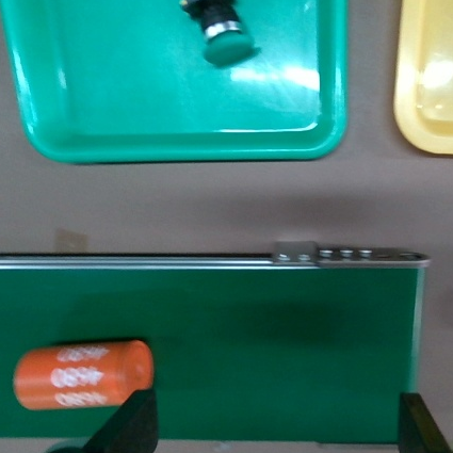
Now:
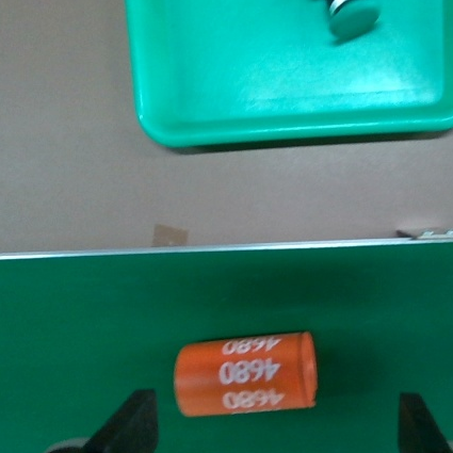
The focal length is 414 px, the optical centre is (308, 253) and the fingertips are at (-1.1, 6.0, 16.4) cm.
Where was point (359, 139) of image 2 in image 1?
[240, 160]
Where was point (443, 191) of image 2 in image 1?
[316, 209]
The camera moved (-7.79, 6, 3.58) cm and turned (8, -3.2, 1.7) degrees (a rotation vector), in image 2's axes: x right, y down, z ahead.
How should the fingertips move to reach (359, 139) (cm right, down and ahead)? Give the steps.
Match in image 1: (240, 160)
Lens distortion: small
With the camera's turn undone = (240, 160) rotated by (-8, 3.2, -1.7) degrees = (263, 221)
Disparity in x = 263 - 359 = -96 px
Pixels from centre = 263 - 308 = -45 px
Depth = (focal length * move right - pixels from centre * move ahead) / disparity = (414 * (-7.79) - (-45) * 3.58) / (-96) = (-3225.06 - (-161.1)) / (-96) = -3063.96 / (-96) = 31.9 cm
Right of the camera = (x - centre x) * depth / focal length = (359 - 308) * 31.9 / 414 = 3.9 cm
Down from the camera = (y - centre y) * depth / focal length = (139 - 253) * 31.9 / 414 = -8.8 cm
From the fingertips = (right, down, depth) - fingertips = (3.9, -8.8, 31.9) - (-1.1, 6.0, 16.4) = (5.0, -14.8, 15.5) cm
Would closing now pinch that exact spot? no
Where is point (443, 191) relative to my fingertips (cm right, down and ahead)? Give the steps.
Match in image 1: (316, 209)
Lens distortion: small
With the camera's turn undone = (316, 209) rotated by (-8, 3.2, -1.7) degrees = (339, 266)
Disparity in x = 339 - 443 = -104 px
Pixels from centre = 339 - 308 = 31 px
Depth = (focal length * move right - pixels from centre * move ahead) / disparity = (414 * (-7.79) - 31 * 3.58) / (-104) = (-3225.06 - 110.98) / (-104) = -3336.04 / (-104) = 32.1 cm
Right of the camera = (x - centre x) * depth / focal length = (443 - 308) * 32.1 / 414 = 10.5 cm
Down from the camera = (y - centre y) * depth / focal length = (191 - 253) * 32.1 / 414 = -4.8 cm
From the fingertips = (right, down, depth) - fingertips = (10.5, -4.8, 32.1) - (-1.1, 6.0, 16.4) = (11.6, -10.8, 15.7) cm
Would closing now pinch that exact spot? no
